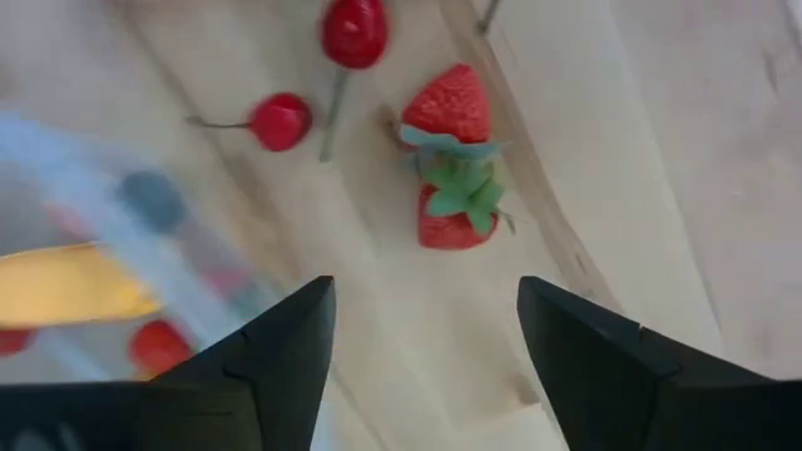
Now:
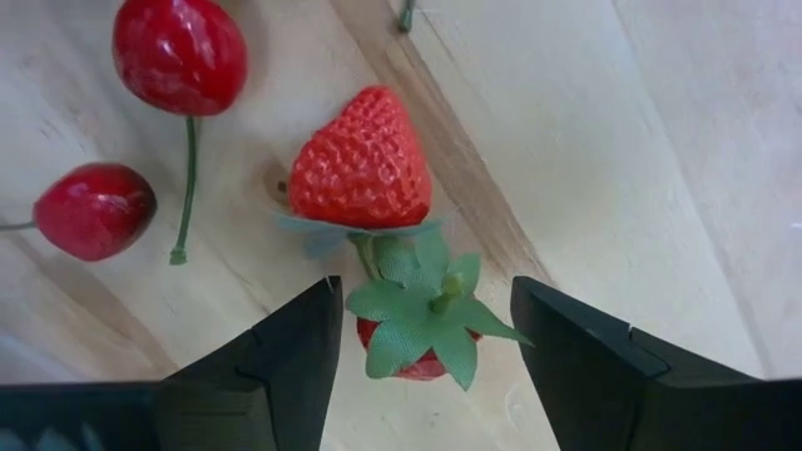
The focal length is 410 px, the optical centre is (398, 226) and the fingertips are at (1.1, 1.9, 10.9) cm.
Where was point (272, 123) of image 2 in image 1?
[390, 80]
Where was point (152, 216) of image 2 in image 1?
[310, 131]
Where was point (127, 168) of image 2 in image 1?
[299, 99]
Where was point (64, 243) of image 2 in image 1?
[264, 135]
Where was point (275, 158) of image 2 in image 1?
[386, 104]
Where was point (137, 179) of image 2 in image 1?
[306, 106]
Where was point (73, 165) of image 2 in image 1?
[272, 92]
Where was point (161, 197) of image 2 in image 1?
[309, 123]
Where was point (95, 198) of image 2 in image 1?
[286, 111]
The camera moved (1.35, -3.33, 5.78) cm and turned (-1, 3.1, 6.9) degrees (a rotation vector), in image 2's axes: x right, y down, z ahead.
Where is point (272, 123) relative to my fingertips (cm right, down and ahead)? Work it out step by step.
Match in image 1: (390, 80)
Lens distortion: small
Without the rotation = (390, 80) rotated by (1, -3.1, -6.9) degrees = (350, 75)
Shift in x = 350 - 272 = 78 px
Pixels from centre = 350 - 398 = -48 px
Depth = (focal length * move right - pixels from centre * move ahead) / shift = (410 * 1.35 - (-48) * 5.78) / 78 = (553.5 - (-277.44)) / 78 = 830.94 / 78 = 10.7 cm
Right of the camera = (x - centre x) * depth / focal length = (272 - 398) * 10.7 / 410 = -3.3 cm
Down from the camera = (y - centre y) * depth / focal length = (123 - 226) * 10.7 / 410 = -2.7 cm
From the fingertips = (right, down, depth) - fingertips = (-3.3, -2.7, 10.7) - (1.1, 1.9, 10.9) = (-4.4, -4.6, -0.2) cm
Is that point where the fingertips would close? no
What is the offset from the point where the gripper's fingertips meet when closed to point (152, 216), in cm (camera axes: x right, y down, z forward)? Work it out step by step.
Match in image 1: (310, 131)
Lens distortion: small
Without the rotation = (310, 131) rotated by (1, -3.1, -6.9) degrees = (275, 135)
Shift in x = 275 - 152 = 123 px
Pixels from centre = 275 - 398 = -123 px
Depth = (focal length * move right - pixels from centre * move ahead) / shift = (410 * 1.35 - (-123) * 5.78) / 123 = (553.5 - (-710.94)) / 123 = 1264.44 / 123 = 10.3 cm
Right of the camera = (x - centre x) * depth / focal length = (152 - 398) * 10.3 / 410 = -6.2 cm
Down from the camera = (y - centre y) * depth / focal length = (216 - 226) * 10.3 / 410 = -0.3 cm
From the fingertips = (right, down, depth) - fingertips = (-6.2, -0.3, 10.3) - (1.1, 1.9, 10.9) = (-7.3, -2.2, -0.6) cm
Is that point where the fingertips would close? no
